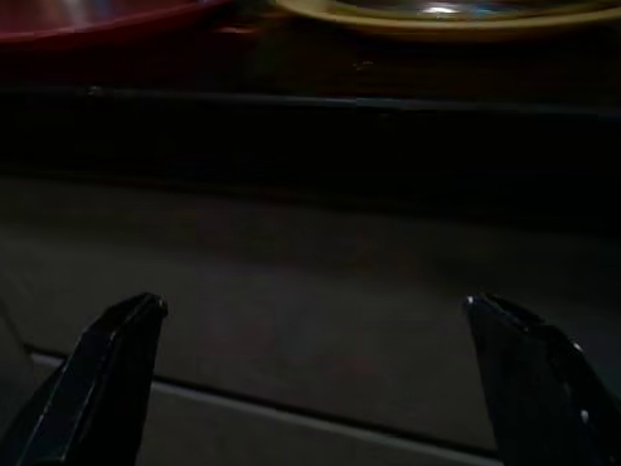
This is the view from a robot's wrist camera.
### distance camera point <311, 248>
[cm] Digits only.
30.1

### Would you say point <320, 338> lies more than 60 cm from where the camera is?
no

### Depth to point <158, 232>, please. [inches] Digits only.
12.9

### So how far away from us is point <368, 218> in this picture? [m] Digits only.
0.278

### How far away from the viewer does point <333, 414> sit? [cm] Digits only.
38.6

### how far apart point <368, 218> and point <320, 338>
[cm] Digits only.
10.4

